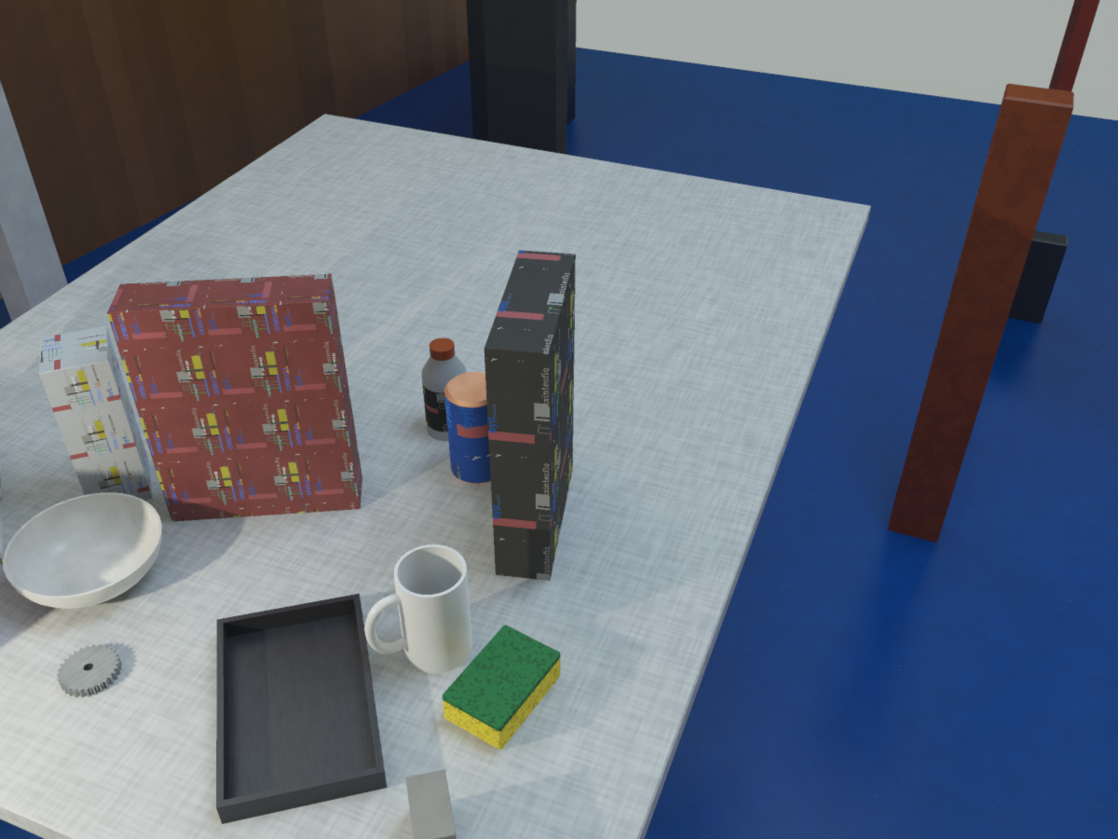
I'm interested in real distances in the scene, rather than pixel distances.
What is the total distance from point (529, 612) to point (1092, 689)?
63.36 inches

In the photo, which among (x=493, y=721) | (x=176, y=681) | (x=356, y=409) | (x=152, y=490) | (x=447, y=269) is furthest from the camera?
(x=447, y=269)

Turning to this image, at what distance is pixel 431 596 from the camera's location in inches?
37.52

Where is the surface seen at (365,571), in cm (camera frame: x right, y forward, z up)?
(-20.8, 112.5, -16.4)

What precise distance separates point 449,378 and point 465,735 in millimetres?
447

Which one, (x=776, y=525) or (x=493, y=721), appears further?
(x=776, y=525)

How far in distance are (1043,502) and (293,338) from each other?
2170mm

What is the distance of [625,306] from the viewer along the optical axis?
155.2 centimetres

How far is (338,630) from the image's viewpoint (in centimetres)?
105.7

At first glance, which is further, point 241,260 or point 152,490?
point 241,260

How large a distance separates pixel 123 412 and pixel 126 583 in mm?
194

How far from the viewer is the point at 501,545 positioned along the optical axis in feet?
3.584

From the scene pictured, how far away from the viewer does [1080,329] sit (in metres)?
3.239

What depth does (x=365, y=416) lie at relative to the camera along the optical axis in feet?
4.399

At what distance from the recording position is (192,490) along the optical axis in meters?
1.161

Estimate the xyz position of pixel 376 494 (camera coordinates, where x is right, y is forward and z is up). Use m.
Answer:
(-0.213, 1.223, -0.088)

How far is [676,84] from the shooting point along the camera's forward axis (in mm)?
4888
